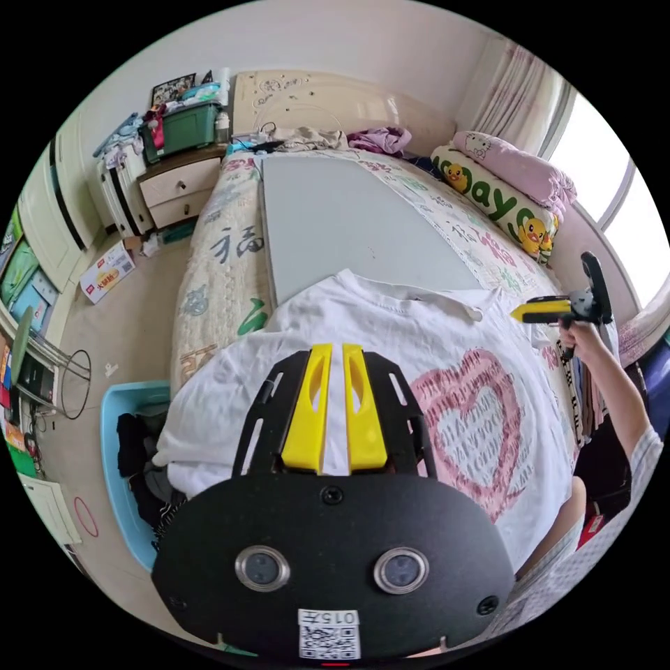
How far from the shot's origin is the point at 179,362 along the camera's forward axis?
0.227 metres

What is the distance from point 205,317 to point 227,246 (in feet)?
0.561

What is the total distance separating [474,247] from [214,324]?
75.1 centimetres

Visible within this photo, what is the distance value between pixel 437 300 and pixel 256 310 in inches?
12.09

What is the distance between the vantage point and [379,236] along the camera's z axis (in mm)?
389

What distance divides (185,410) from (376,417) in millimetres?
248

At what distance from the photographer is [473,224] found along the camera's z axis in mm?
654

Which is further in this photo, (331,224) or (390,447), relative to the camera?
(331,224)

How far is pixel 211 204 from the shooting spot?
416 mm

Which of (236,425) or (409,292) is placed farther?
(409,292)

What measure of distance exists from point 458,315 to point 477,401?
0.157 metres

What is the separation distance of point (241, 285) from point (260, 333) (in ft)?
0.347

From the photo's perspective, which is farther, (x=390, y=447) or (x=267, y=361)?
(x=267, y=361)

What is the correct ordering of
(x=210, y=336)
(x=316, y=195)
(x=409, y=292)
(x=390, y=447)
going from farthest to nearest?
(x=316, y=195) > (x=409, y=292) > (x=210, y=336) > (x=390, y=447)

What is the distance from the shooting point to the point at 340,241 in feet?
1.166

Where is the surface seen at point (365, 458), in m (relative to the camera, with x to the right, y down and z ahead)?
(0.010, 0.040, 0.061)

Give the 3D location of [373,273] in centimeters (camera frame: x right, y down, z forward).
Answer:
(6.2, -12.0, 32.6)

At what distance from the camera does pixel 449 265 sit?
0.390 metres

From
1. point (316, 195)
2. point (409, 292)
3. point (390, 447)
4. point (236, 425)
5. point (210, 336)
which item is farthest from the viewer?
point (316, 195)

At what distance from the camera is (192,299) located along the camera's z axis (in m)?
0.274

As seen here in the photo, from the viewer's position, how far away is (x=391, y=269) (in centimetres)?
34.1

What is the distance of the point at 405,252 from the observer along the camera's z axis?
0.380 meters

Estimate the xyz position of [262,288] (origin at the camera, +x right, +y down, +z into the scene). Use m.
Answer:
(-0.120, -0.085, 0.290)
